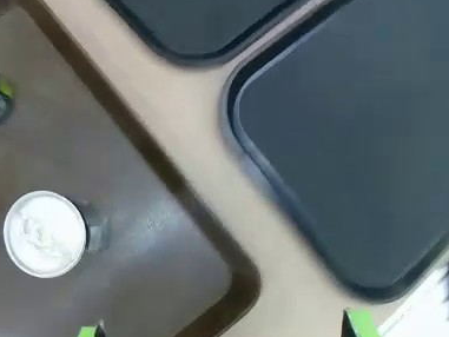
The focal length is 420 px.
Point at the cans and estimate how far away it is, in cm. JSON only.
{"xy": [48, 235], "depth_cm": 24.5}
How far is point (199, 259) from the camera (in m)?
0.372
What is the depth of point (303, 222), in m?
0.382
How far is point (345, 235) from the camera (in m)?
0.386
